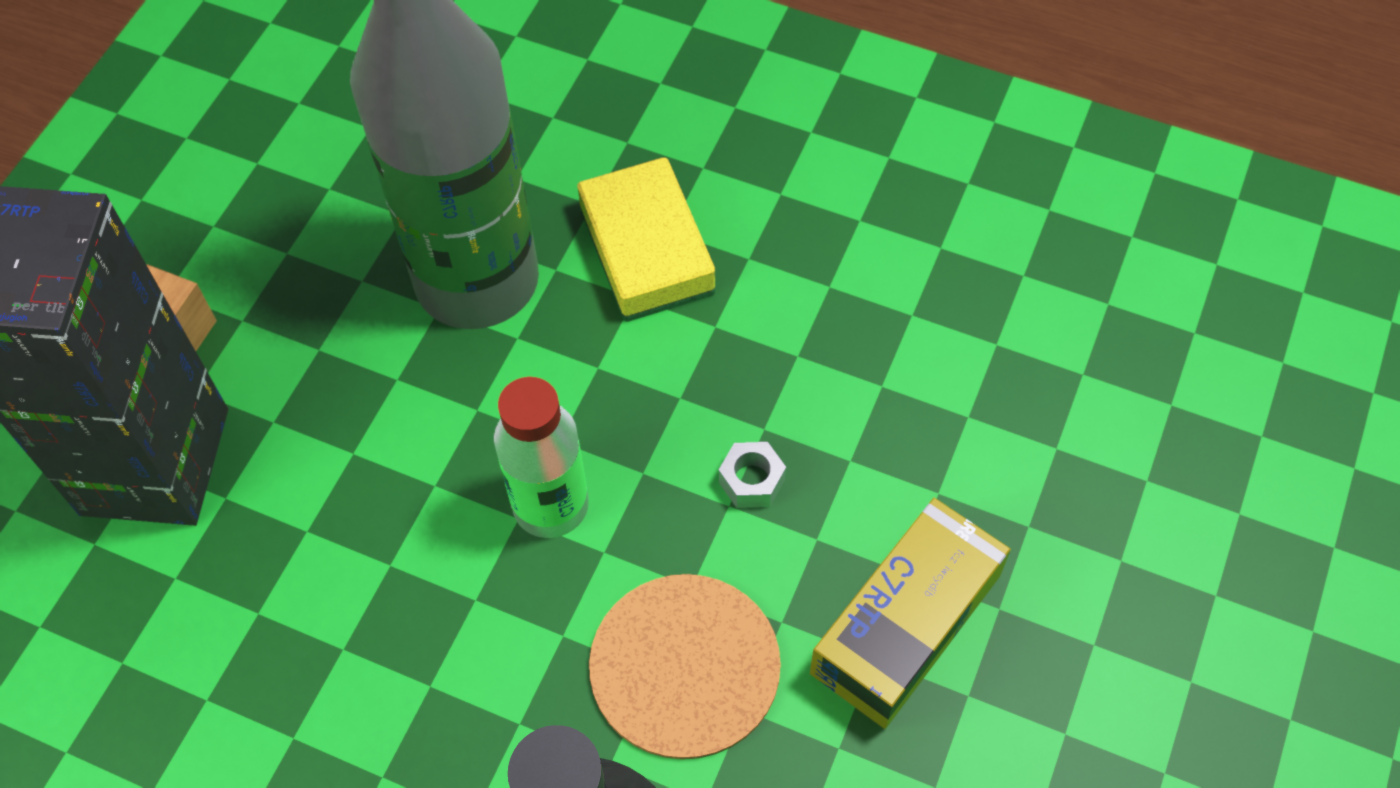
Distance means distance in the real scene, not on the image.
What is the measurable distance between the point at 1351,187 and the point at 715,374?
0.416 meters

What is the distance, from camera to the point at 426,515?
88.3 cm

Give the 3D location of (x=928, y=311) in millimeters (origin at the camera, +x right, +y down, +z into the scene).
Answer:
(136, -49, 944)

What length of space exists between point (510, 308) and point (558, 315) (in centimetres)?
2.9

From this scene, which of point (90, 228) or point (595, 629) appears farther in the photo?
point (595, 629)

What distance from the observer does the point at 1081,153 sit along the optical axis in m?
0.999

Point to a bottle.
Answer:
(540, 459)

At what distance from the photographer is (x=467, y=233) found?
85.8 centimetres

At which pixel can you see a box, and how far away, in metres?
(908, 612), 0.810 metres

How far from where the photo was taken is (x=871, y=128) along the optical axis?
1011 millimetres

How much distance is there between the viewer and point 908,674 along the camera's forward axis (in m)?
0.794

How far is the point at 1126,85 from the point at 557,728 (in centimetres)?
150.2

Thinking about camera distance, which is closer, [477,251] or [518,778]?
[518,778]

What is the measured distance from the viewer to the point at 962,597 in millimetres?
814

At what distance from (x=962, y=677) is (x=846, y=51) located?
1.411 ft

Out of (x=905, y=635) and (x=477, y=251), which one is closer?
(x=905, y=635)

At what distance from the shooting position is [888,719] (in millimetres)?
805

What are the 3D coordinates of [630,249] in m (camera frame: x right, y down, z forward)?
(-0.041, -0.085, 0.934)

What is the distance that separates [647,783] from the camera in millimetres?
617
